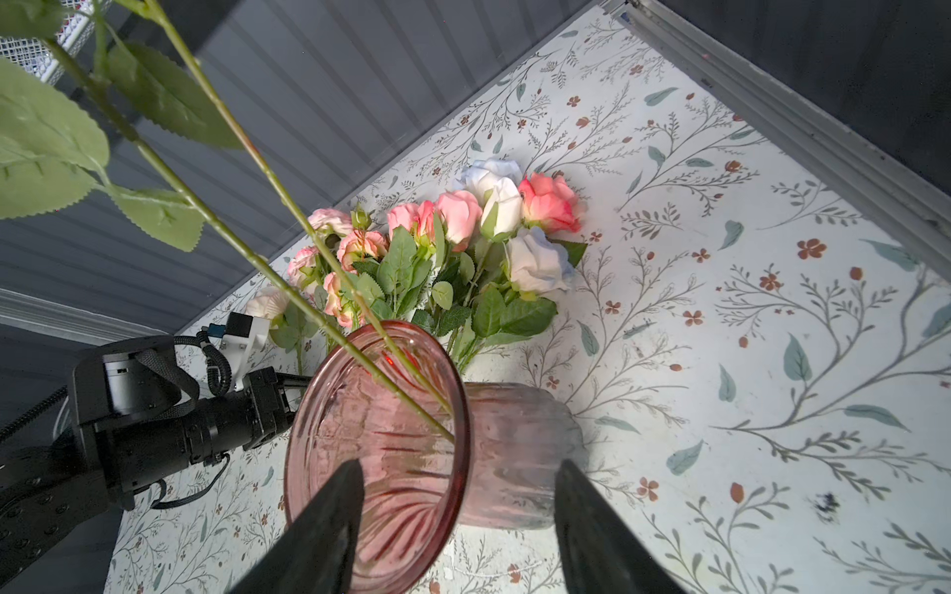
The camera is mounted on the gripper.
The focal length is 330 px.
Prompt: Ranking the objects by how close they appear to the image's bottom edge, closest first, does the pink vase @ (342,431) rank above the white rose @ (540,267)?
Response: yes

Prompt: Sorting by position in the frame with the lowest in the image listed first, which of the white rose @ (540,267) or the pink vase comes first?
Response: the pink vase

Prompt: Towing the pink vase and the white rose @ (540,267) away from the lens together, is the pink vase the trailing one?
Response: yes

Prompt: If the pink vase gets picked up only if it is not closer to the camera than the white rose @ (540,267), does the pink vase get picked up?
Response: no

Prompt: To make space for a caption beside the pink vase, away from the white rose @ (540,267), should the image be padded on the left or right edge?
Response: left

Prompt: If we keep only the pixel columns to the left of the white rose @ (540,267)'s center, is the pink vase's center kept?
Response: yes

